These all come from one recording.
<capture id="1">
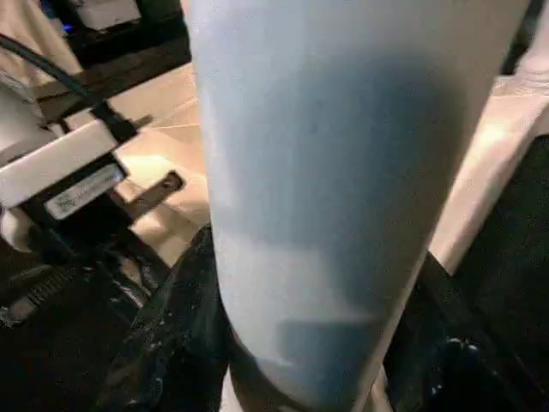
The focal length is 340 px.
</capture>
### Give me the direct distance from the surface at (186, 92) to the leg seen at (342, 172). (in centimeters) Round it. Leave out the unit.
53

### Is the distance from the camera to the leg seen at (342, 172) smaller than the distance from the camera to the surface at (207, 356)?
yes

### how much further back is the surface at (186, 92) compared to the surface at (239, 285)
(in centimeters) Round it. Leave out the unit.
46

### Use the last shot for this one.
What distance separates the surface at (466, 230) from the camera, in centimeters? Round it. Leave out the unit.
24

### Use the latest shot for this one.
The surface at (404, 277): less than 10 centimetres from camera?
yes

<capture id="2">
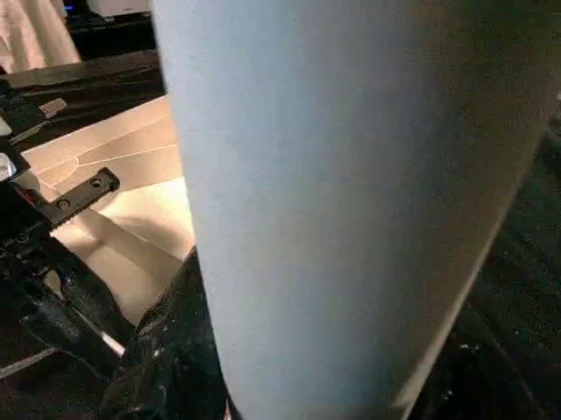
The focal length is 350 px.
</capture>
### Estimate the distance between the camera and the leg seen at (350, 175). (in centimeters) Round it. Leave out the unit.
5

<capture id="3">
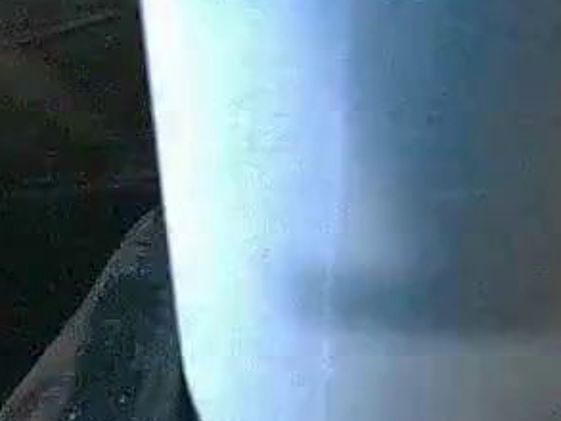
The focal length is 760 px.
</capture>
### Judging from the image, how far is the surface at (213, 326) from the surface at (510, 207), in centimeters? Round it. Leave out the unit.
3

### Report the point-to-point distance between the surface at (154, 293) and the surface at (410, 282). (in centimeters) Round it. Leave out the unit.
3

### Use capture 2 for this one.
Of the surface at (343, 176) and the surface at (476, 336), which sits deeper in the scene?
surface at (476, 336)

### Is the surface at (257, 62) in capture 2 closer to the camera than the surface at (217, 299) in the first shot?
yes

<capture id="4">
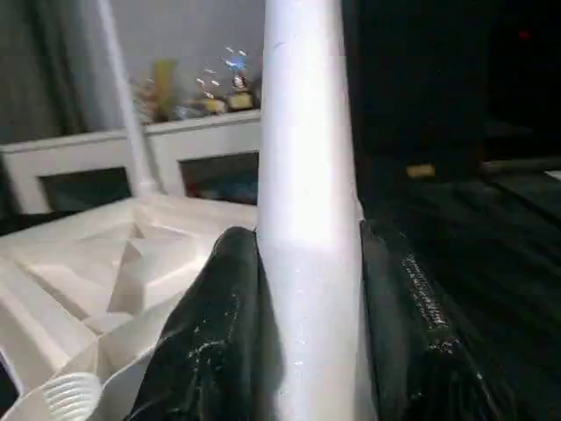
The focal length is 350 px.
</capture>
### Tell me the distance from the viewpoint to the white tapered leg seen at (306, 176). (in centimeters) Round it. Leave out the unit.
11

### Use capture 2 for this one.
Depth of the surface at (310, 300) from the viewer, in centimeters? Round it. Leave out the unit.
6

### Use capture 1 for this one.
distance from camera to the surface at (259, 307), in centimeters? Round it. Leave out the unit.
6

